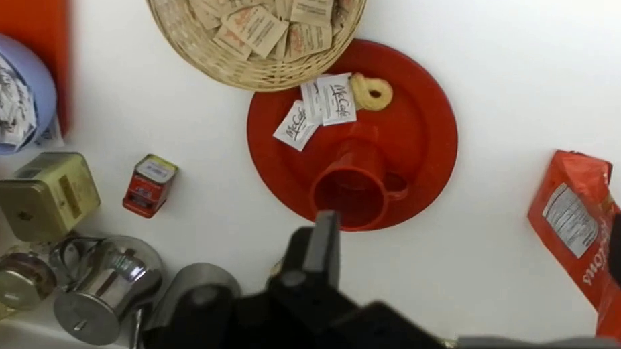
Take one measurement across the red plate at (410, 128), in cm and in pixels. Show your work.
True size: about 26.5 cm
Opposite edges: (271, 190), (445, 95)
Apparent size = sqrt((445 - 271)^2 + (190 - 95)^2) = 198 px
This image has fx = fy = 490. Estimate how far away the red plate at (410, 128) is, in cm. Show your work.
Depth = focal length * true size / apparent size = 490 * 26.5 / 198 = 65.6 cm
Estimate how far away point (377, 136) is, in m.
0.620
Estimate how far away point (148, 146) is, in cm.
66.8
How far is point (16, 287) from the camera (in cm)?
65.6
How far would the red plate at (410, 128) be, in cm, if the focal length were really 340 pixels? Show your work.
Depth = focal length * true size / apparent size = 340 * 26.5 / 198 = 45.5 cm
